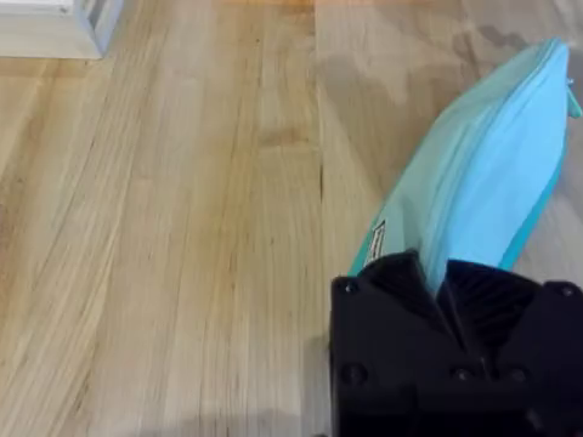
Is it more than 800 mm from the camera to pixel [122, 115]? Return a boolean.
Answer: False
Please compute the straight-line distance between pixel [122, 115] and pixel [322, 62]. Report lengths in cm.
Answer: 16.8 cm
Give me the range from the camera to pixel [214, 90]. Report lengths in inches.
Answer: 14.4 in
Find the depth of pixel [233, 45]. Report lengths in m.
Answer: 0.390 m
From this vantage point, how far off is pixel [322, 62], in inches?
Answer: 14.8 in
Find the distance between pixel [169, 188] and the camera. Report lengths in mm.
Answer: 324 mm
